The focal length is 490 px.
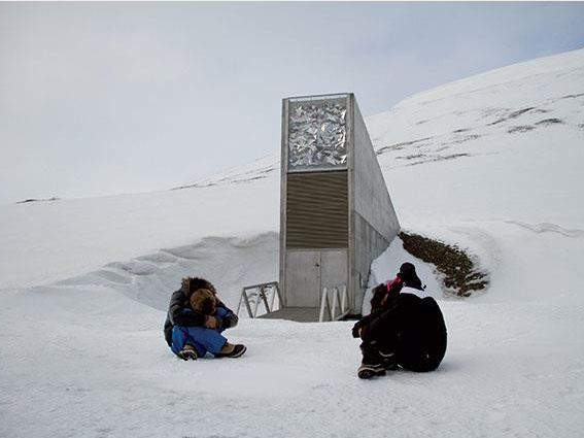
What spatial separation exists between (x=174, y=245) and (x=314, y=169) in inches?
228

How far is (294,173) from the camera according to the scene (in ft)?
42.7

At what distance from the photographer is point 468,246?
17687mm

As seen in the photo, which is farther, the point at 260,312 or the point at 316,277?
the point at 260,312

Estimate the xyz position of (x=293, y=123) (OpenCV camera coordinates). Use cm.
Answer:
(3, -261, 1334)

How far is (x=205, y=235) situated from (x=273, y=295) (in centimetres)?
491

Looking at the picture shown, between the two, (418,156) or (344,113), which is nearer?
(344,113)

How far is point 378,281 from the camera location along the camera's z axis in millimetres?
14264

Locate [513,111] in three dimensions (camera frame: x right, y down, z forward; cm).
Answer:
(2164, -1047, 4732)

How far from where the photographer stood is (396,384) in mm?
3960

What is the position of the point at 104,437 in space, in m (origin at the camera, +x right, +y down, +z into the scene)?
(-1.06, 1.23, 2.78)

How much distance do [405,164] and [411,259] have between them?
795 inches

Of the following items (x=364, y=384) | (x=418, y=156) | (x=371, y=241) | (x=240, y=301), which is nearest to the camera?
(x=364, y=384)

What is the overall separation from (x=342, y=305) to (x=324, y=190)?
3.05m

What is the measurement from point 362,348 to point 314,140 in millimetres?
9303

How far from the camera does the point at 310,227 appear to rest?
499 inches

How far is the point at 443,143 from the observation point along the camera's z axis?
4162cm

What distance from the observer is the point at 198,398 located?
141 inches

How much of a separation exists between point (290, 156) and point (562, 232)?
10833mm

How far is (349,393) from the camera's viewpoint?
3720 mm

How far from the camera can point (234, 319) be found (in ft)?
17.1

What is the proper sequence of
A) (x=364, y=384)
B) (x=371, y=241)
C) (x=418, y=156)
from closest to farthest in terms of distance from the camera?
(x=364, y=384) → (x=371, y=241) → (x=418, y=156)

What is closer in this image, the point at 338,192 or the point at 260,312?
the point at 338,192
